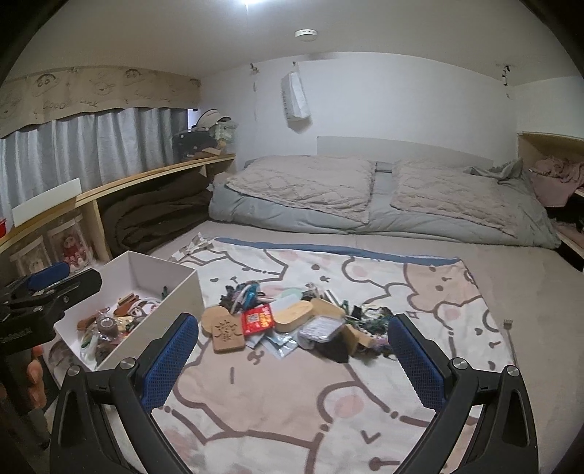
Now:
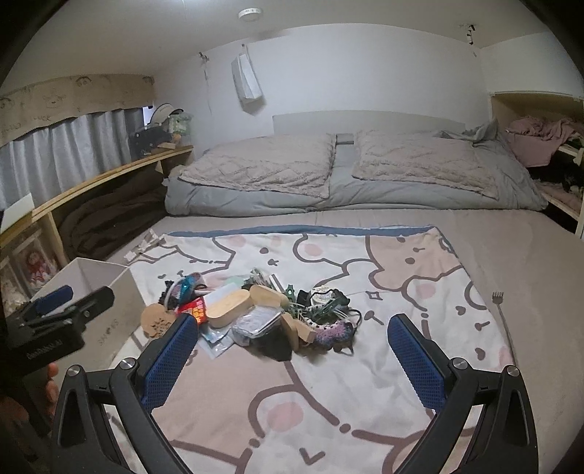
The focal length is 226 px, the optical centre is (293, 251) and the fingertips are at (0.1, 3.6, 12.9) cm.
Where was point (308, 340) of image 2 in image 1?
[368, 346]
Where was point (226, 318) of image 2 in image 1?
[292, 324]
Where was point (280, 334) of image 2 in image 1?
[339, 341]
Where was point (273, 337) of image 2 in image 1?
[333, 343]
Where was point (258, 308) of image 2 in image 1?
[321, 318]
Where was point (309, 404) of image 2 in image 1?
[368, 396]
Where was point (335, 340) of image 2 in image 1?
[384, 348]
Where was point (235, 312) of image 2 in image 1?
[301, 320]
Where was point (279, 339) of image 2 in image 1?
[338, 345]
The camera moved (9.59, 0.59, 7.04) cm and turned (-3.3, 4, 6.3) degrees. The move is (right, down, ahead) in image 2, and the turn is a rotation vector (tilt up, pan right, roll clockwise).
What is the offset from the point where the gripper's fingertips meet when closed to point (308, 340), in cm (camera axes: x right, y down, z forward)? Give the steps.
In image 1: (368, 346)
Lens distortion: too large to triangulate
Estimated depth ≈ 28.7 cm
Right of the camera ≈ 1.9 cm
Down from the camera ≈ 11.9 cm
From the fingertips = (right, down, depth) - fingertips = (1.9, 11.9, 28.7) - (0.1, 3.6, 12.9) = (1.8, 8.3, 15.8) cm
Between the fingers? no
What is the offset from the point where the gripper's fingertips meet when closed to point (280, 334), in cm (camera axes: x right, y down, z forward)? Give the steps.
In image 1: (339, 341)
Lens distortion: too large to triangulate
Estimated depth ≈ 31.9 cm
Right of the camera ≈ -2.0 cm
Down from the camera ≈ 12.4 cm
From the fingertips = (right, down, depth) - fingertips = (-2.0, 12.4, 31.9) - (0.1, 3.6, 12.9) = (-2.1, 8.8, 19.0) cm
Between the fingers? no
